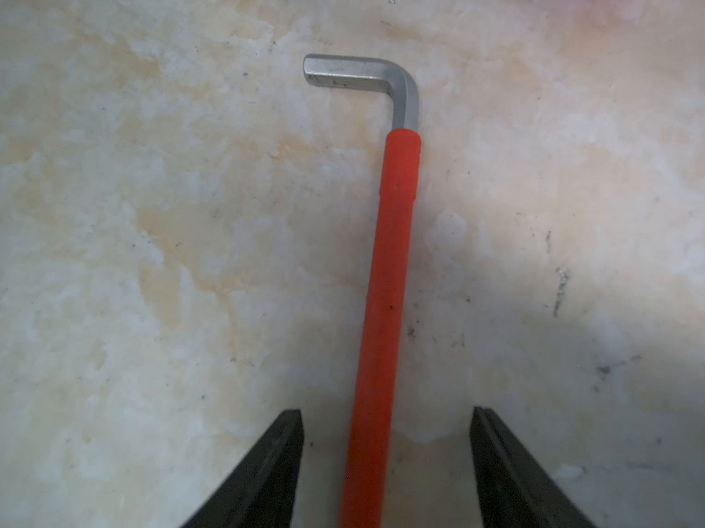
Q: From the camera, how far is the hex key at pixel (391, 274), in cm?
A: About 9.6 cm.
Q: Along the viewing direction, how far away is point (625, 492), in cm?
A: About 8.4 cm.
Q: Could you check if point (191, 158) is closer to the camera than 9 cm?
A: Nope.
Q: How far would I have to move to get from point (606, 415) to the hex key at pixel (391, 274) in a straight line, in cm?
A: About 7.8 cm apart.
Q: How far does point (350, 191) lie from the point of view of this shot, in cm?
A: Looks like 11.3 cm.
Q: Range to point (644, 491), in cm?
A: Its depth is about 8.3 cm.
